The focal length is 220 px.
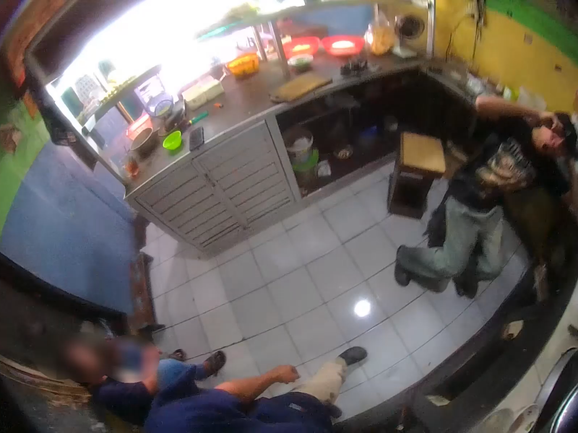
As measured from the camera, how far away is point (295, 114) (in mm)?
1544

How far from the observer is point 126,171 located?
936 millimetres

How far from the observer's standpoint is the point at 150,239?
6.649ft

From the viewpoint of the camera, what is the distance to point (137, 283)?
1558 millimetres

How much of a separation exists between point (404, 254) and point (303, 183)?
0.85 meters

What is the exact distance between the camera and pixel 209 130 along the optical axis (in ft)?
3.29

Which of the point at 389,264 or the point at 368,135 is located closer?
the point at 389,264

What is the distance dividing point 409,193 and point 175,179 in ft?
4.76

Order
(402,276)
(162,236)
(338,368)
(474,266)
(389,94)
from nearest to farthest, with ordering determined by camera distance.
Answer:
(338,368)
(474,266)
(402,276)
(389,94)
(162,236)

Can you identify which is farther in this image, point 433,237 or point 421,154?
point 433,237

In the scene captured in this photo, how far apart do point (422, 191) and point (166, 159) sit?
63.72 inches

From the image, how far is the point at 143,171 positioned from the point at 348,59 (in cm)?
134.0

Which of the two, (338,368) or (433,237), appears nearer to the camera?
(338,368)

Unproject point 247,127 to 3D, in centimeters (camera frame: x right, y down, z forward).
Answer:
(-20.0, -42.5, 99.4)

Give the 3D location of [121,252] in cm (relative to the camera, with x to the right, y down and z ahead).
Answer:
(-149.9, 32.8, 155.5)

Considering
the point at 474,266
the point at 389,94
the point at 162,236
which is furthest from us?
the point at 162,236

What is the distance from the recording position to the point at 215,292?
161.5cm

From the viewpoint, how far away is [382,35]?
104.9 centimetres

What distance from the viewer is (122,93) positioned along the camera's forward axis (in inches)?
35.25

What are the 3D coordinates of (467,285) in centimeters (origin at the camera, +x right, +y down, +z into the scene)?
(113.6, 45.8, 103.7)

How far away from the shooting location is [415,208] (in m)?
1.41

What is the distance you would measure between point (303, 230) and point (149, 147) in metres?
1.21

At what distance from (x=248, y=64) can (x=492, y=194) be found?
1.64 meters
